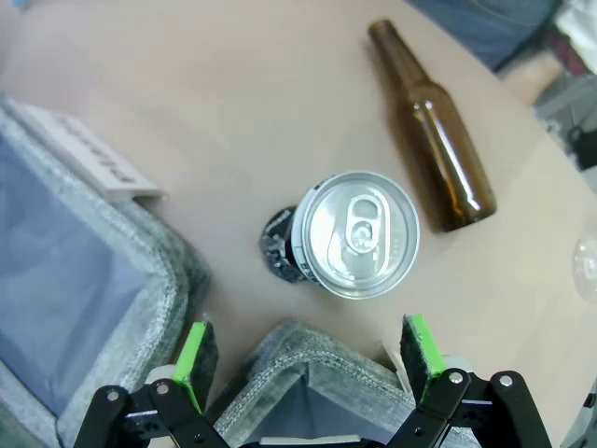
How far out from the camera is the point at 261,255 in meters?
0.26

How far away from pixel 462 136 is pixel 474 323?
16.4 centimetres

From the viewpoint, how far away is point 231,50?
0.903 feet

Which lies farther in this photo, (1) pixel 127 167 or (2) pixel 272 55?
(2) pixel 272 55

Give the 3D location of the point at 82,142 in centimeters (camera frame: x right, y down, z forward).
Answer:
(-15.6, -6.3, 20.4)

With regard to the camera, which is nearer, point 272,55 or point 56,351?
point 56,351

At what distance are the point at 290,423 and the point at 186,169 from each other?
21.2 centimetres

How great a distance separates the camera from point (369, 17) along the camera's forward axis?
0.30 meters

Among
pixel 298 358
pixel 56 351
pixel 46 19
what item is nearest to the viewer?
pixel 298 358

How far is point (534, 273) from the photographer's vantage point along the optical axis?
289 millimetres

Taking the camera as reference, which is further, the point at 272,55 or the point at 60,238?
the point at 272,55

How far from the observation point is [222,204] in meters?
0.26

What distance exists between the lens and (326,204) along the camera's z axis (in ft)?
0.45

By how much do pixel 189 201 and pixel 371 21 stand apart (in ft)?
0.84

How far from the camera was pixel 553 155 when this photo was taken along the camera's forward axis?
1.033 feet

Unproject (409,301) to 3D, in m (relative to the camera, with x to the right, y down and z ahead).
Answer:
(0.091, 0.058, 0.266)

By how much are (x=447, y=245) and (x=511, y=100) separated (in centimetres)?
20.1

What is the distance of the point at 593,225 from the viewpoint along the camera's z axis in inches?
12.34

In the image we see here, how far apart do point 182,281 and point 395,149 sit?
21.2 centimetres

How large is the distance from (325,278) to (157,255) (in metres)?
0.08

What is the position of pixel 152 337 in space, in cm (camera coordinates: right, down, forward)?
(-6.9, 5.0, 14.4)

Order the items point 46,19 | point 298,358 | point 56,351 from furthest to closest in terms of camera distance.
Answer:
1. point 46,19
2. point 56,351
3. point 298,358

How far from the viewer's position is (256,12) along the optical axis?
0.28 meters
